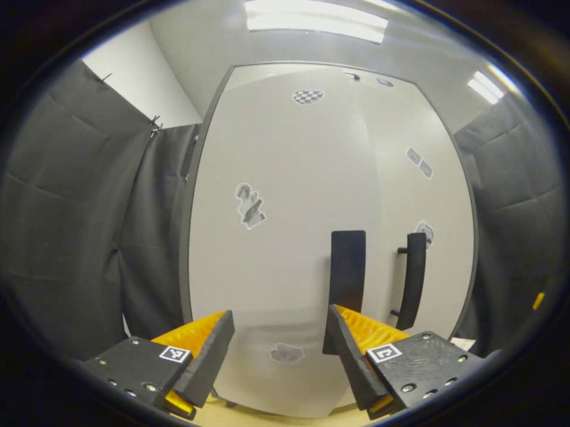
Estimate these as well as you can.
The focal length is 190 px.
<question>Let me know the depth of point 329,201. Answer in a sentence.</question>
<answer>From the lens, point 329,201 is about 8.9 inches away.</answer>
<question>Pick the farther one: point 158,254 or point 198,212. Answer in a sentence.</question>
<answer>Comparing point 158,254 with point 198,212, the object at greater depth is point 158,254.</answer>
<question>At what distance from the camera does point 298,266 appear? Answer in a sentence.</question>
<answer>Along the camera's viewing axis, point 298,266 is 8.2 inches out.</answer>
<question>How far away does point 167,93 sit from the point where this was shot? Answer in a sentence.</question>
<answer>Point 167,93 is at a depth of 55.5 inches.</answer>
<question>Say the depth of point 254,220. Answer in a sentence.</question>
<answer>Seen from the camera, point 254,220 lies at a depth of 9.0 inches.</answer>
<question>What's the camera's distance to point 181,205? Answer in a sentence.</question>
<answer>The camera's distance to point 181,205 comes out to 31.8 inches.</answer>
